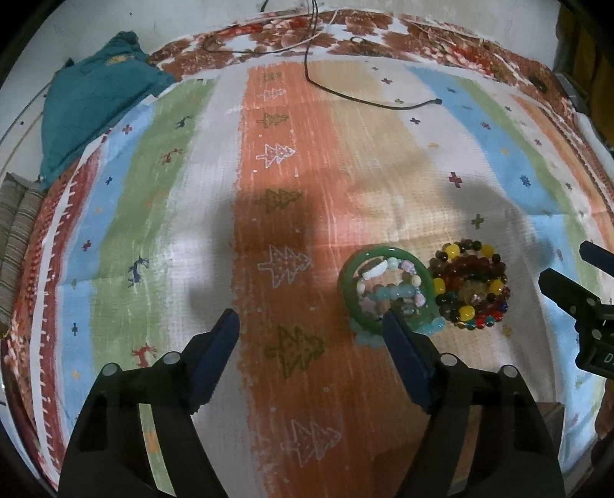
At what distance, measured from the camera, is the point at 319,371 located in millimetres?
149

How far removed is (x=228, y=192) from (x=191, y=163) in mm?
79

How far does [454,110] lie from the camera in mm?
278

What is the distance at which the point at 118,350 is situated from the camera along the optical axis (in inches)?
6.02

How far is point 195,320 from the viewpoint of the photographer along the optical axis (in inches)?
6.49

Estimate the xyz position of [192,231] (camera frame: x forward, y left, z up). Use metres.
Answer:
(0.193, 0.107, 0.019)

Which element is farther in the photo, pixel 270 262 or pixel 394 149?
pixel 394 149

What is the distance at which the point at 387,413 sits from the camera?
0.443 feet

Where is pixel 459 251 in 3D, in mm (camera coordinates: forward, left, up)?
(183, -134, 1)

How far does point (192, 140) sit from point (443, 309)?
0.336 metres

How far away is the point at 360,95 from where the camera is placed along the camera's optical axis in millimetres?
284

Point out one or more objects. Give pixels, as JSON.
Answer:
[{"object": "green bangle", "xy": [347, 295]}, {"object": "tin box", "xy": [544, 421]}]

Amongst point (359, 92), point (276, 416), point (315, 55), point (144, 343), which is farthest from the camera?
point (315, 55)

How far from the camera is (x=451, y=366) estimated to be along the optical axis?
0.064 meters

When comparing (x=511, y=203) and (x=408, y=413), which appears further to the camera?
(x=511, y=203)

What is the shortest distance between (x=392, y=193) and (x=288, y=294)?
133 mm

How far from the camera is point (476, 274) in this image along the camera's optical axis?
0.570ft

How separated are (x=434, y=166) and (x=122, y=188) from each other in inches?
15.54
